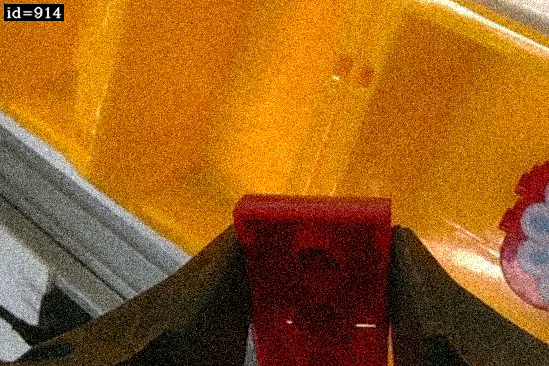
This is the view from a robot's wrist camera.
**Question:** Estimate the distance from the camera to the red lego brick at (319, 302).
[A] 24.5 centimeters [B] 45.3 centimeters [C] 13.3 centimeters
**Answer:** [C] 13.3 centimeters

